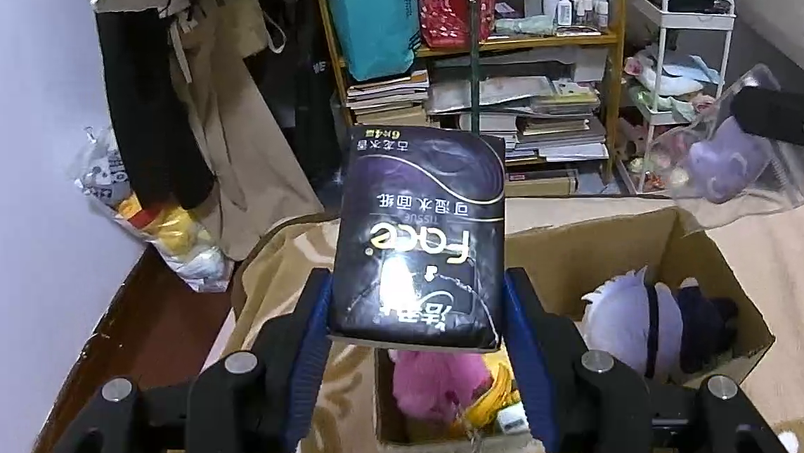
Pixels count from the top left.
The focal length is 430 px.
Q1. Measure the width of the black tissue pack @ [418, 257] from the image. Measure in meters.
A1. 0.045 m

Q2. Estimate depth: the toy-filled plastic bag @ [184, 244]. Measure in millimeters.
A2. 931 mm

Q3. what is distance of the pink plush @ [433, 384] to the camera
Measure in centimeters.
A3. 20.4 cm

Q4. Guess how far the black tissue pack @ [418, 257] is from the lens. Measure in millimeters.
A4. 111 mm

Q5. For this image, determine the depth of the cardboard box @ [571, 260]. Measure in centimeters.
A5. 31.2 cm

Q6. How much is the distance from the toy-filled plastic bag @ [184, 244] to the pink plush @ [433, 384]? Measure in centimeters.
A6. 92.9 cm

